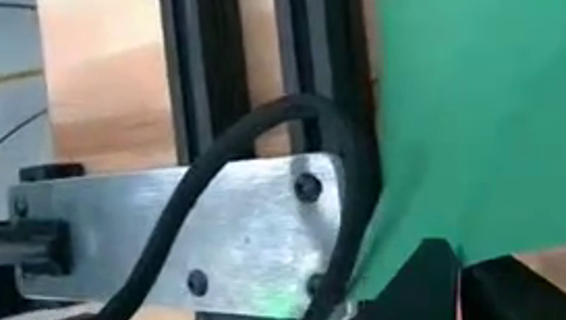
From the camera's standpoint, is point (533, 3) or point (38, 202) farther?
point (38, 202)

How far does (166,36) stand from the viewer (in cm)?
26.9

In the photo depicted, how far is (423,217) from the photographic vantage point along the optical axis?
21.4cm

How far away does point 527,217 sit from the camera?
189 millimetres

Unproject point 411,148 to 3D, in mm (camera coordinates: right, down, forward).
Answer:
(42, -4, 216)

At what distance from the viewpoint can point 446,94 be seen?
20.6cm

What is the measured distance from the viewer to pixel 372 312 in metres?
0.08

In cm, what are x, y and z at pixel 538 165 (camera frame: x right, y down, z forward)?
(7.4, 0.2, 18.6)

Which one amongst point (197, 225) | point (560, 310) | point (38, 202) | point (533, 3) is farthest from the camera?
point (38, 202)

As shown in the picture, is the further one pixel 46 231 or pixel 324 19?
pixel 46 231

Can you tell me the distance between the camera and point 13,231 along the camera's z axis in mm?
317

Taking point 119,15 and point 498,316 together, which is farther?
point 119,15

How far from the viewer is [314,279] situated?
8.45 inches

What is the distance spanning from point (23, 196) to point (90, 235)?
0.05m

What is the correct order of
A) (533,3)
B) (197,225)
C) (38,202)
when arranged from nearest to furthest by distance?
(533,3)
(197,225)
(38,202)

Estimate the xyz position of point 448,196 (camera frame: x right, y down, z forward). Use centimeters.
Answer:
(5.3, 1.2, 20.7)

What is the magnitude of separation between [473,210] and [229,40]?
0.373 ft

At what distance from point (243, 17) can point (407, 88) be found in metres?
0.07

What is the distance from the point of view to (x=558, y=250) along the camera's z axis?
18.3 centimetres

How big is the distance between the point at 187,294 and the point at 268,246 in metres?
0.04

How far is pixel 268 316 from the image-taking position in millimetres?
229

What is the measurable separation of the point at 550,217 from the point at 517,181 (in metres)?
0.01

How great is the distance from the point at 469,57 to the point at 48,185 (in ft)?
0.65
